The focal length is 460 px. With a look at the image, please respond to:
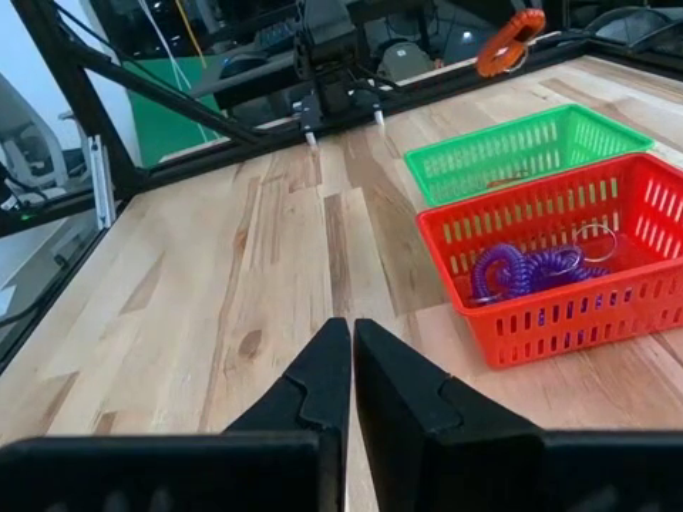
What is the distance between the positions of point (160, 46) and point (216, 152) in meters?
2.955

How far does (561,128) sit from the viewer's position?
0.407 metres

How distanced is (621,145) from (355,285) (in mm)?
221

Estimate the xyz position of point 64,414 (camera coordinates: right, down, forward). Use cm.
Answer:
(-21.1, 12.1, 33.4)

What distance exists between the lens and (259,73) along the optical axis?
1.008 metres

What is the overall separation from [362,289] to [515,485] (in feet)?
1.081

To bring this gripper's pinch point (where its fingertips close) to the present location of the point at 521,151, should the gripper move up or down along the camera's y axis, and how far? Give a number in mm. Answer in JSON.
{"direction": "up", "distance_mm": 110}

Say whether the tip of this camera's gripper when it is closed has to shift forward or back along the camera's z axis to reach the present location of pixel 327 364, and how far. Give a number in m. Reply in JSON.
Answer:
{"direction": "back", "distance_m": 0.031}

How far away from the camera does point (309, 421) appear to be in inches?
2.36

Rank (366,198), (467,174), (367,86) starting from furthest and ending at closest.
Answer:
(367,86)
(366,198)
(467,174)

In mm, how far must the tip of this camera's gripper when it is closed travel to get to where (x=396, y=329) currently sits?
220

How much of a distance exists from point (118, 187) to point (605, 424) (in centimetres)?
72.6

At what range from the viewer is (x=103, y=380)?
35.9 centimetres

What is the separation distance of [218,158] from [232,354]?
1.522 ft

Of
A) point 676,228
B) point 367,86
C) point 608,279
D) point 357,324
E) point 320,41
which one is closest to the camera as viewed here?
point 357,324

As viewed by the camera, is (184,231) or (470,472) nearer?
(470,472)

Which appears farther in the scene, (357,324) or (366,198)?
(366,198)

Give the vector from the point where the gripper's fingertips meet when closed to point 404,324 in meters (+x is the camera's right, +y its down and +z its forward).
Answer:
(0.041, 0.029, 0.216)

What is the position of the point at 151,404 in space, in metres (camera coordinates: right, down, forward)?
(-0.137, 0.107, 0.322)

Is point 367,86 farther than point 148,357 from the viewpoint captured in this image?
Yes

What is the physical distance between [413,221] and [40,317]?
40.6 centimetres

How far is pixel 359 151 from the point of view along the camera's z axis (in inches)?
24.53

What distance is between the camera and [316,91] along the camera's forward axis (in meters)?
0.691

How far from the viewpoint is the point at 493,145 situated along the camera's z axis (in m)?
0.408

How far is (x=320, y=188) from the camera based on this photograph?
0.559 meters

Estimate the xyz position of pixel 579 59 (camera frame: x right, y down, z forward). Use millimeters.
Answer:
(347, -289, 699)

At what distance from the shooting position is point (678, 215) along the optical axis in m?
0.287
